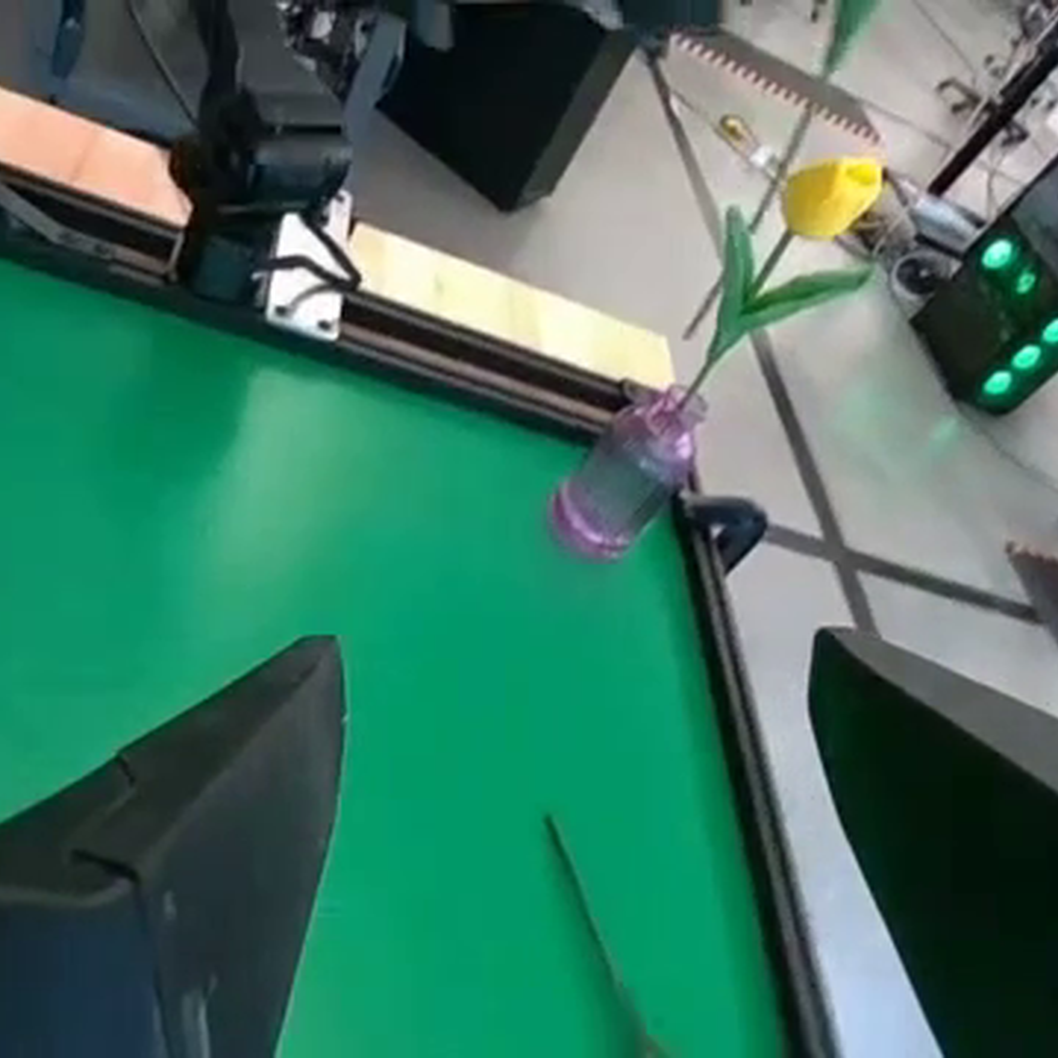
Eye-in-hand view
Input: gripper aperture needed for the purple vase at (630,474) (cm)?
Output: ~6.2 cm.
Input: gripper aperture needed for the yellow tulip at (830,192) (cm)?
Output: ~3.9 cm.
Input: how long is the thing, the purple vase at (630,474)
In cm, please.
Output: ~12.8 cm.
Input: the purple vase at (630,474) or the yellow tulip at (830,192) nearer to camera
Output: The yellow tulip.
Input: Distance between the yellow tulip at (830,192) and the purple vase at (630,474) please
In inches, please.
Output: ~9.3 in.
